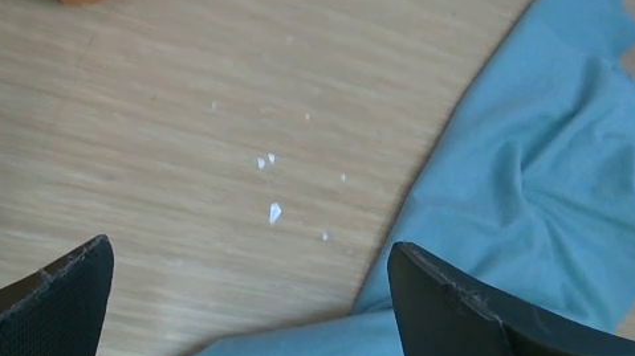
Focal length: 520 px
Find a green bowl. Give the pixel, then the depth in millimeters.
I can't see the green bowl here.
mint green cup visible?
No
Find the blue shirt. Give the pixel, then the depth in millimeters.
[530, 209], 454 millimeters
